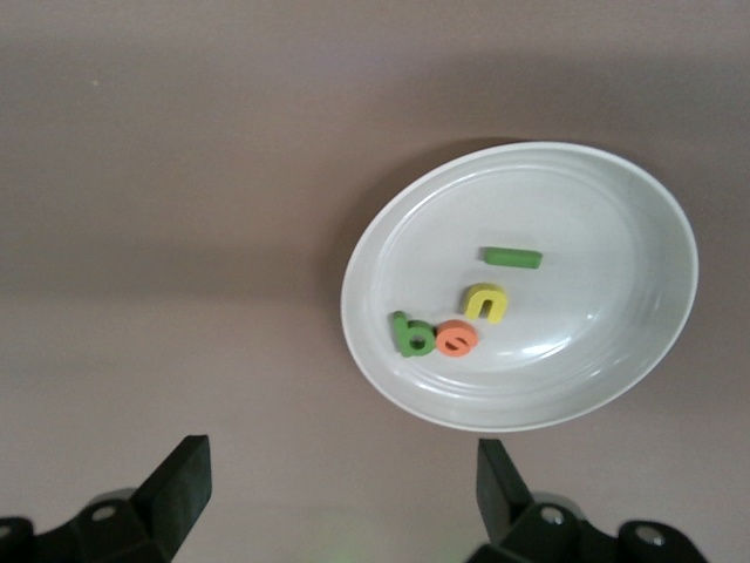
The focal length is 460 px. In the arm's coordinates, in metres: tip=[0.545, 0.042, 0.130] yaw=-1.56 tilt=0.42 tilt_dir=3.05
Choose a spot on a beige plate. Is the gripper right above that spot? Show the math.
Beige plate: pixel (632, 212)
Where the gripper would land: (365, 285)
Error right in the picture ~ 0.141 m
Error up in the picture ~ 0.044 m
Picture right, in the arm's axes = (cos(yaw), sin(yaw)) = (cos(-1.56), sin(-1.56)) = (0.011, -1.000)
Picture up, in the arm's axes = (-sin(yaw), cos(yaw)) = (1.000, 0.011)
Move = error right * picture right + error up * picture up = 0.141 * (0.011, -1.000) + 0.044 * (1.000, 0.011) = (0.046, -0.141) m
Target = tip + move = (0.545, 0.042) + (0.046, -0.141) = (0.591, -0.099) m
Length of the move = sqrt(0.046**2 + (-0.141)**2) = 0.148 m
Lined up (within 0.02 m)? 0.148 >= 0.02, so no
